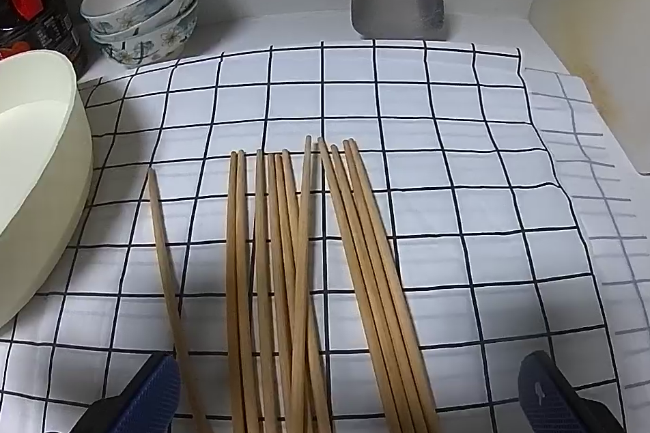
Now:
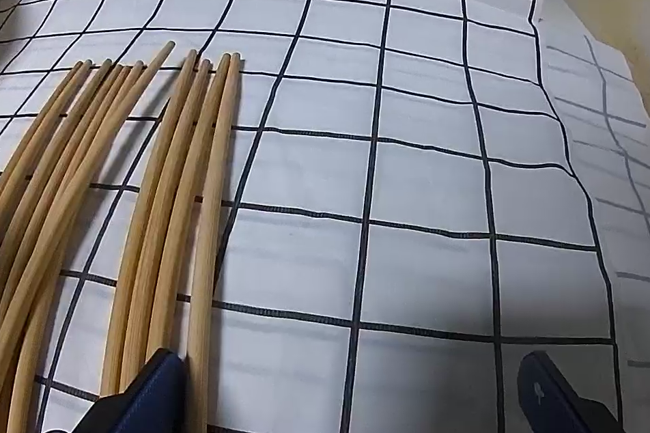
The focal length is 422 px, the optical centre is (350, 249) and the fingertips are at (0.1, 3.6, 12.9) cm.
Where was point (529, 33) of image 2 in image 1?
[519, 86]
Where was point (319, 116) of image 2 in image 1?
[417, 177]
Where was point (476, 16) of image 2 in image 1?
[484, 80]
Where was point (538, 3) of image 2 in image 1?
[522, 60]
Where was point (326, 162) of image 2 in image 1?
[432, 206]
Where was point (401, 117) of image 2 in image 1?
[459, 169]
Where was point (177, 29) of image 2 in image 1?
[292, 118]
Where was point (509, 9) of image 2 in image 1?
[504, 69]
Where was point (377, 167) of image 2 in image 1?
[458, 205]
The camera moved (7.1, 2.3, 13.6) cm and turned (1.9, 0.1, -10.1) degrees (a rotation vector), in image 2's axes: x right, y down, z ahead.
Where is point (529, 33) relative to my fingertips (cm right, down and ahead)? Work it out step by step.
Match in image 1: (519, 86)
Lens distortion: too large to triangulate
Depth ~ 22.2 cm
Right of the camera ~ 11.2 cm
Down from the camera ~ -13.5 cm
From the fingertips = (right, down, depth) - fingertips = (11.2, -13.5, 22.2) - (0.1, 3.6, 12.9) = (11.1, -17.1, 9.3) cm
If I closed now, would that point be between the fingertips? no
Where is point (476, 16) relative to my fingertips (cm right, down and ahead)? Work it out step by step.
Match in image 1: (484, 80)
Lens distortion: too large to triangulate
Depth ~ 22.3 cm
Right of the camera ~ 7.8 cm
Down from the camera ~ -14.4 cm
From the fingertips = (right, down, depth) - fingertips = (7.8, -14.4, 22.3) - (0.1, 3.6, 12.9) = (7.7, -18.0, 9.4) cm
If I closed now, would that point be between the fingertips? no
